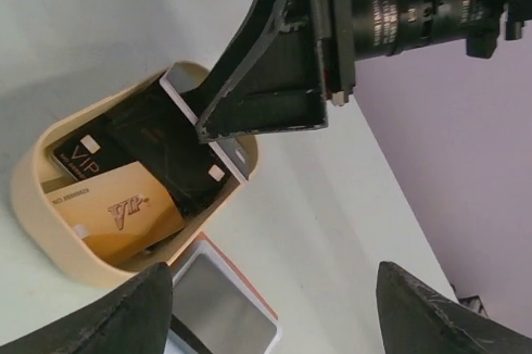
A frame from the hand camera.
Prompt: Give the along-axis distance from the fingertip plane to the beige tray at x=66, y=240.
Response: about 64 millimeters

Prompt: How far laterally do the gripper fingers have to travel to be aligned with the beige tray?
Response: left by 109 millimeters

